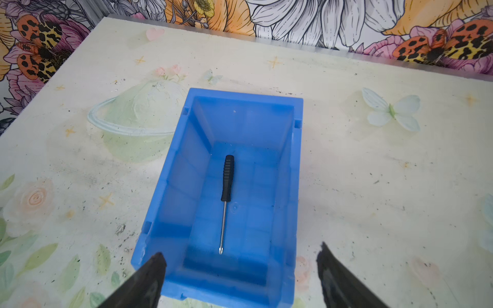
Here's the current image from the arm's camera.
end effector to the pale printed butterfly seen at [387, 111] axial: 0.27 m
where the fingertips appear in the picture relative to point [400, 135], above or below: Below
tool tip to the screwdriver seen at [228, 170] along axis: 0.19 m
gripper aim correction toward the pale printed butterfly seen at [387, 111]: 0.28 m to the right / 0.02 m up
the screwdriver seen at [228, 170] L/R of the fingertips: Left
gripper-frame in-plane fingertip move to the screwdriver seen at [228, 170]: 0.02 m to the left / 0.05 m down
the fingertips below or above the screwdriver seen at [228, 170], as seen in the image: Below
